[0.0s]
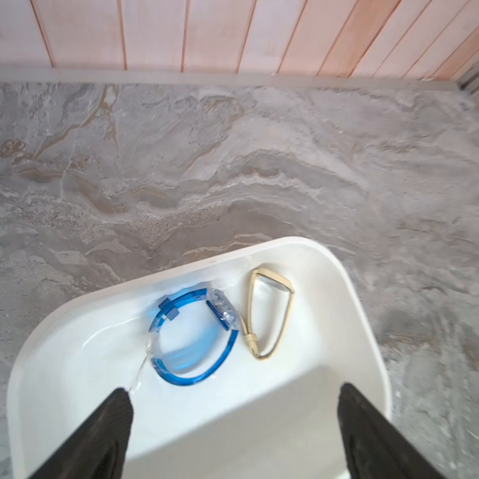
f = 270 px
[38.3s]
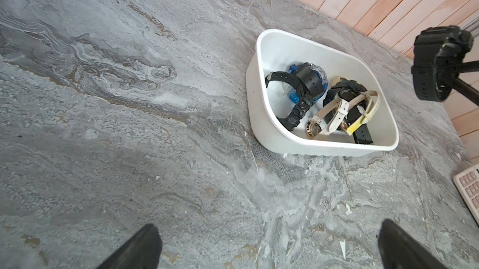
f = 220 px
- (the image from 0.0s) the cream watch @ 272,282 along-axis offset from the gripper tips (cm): 13
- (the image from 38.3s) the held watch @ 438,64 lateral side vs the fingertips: right
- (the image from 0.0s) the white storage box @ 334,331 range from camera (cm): 23
